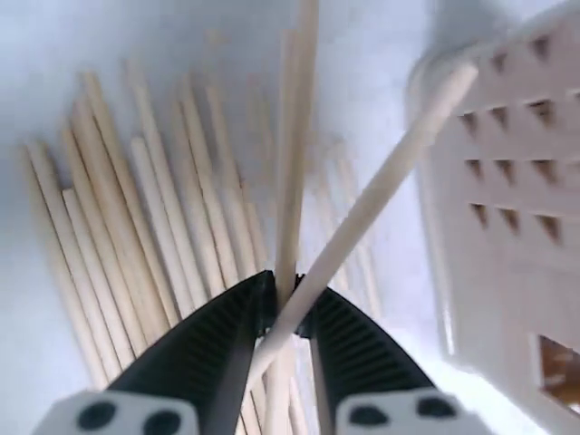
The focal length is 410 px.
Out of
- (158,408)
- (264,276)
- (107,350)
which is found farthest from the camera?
(107,350)

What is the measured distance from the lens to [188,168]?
0.563 feet

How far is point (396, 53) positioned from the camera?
193 mm

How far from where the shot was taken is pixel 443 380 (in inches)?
8.85

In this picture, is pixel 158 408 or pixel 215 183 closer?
pixel 158 408

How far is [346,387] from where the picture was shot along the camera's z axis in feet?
0.28

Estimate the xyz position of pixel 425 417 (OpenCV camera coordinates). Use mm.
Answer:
(25, 36, 72)

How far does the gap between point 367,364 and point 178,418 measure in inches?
1.62

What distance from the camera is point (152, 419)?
0.07 meters

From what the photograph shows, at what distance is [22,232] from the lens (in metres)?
0.16

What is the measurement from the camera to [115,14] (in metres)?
0.16

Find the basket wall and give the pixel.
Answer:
(507, 208)

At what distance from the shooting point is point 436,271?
21.3 cm

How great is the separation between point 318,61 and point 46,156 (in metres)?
0.12

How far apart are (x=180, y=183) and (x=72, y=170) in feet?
0.13

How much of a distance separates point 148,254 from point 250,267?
45mm

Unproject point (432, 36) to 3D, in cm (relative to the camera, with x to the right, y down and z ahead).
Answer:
(7.1, -8.4, 19.9)

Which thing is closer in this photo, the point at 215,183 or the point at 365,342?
the point at 365,342
